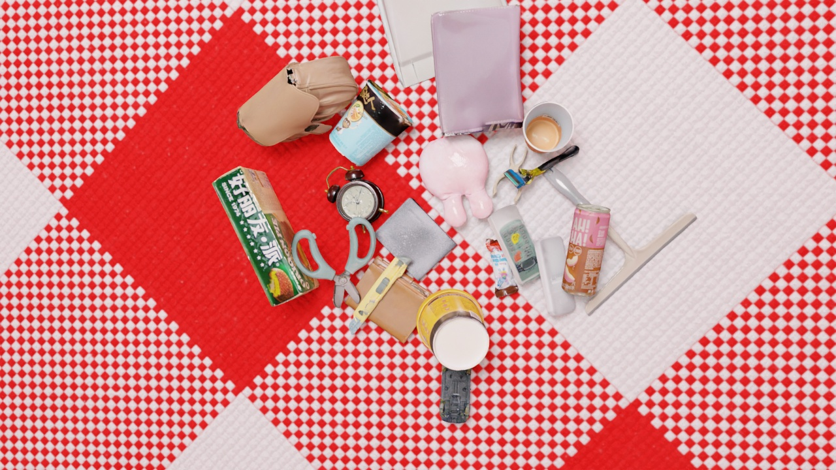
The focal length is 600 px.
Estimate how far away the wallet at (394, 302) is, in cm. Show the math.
Opposite edges: (356, 284), (416, 326)
Actual size ≈ 13.0 cm
Size in the image = sqrt((416 - 356)^2 + (326 - 284)^2) = 73 px
Depth = focal length * actual size / size in the image = 600 * 13.0 / 73 = 106.8 cm
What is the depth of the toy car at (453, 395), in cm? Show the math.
Opposite edges: (456, 370), (453, 423)
Actual size ≈ 9.3 cm
Size in the image = sqrt((456 - 453)^2 + (423 - 370)^2) = 53 px
Depth = focal length * actual size / size in the image = 600 * 9.3 / 53 = 105.3 cm
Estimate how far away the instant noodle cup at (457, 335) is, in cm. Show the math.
Opposite edges: (452, 288), (452, 370)
Actual size ≈ 13.7 cm
Size in the image = 370 - 288 = 82 px
Depth = focal length * actual size / size in the image = 600 * 13.7 / 82 = 100.2 cm
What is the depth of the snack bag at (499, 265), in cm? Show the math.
Opposite edges: (486, 239), (508, 295)
Actual size ≈ 10.5 cm
Size in the image = sqrt((508 - 486)^2 + (295 - 239)^2) = 60 px
Depth = focal length * actual size / size in the image = 600 * 10.5 / 60 = 105.0 cm
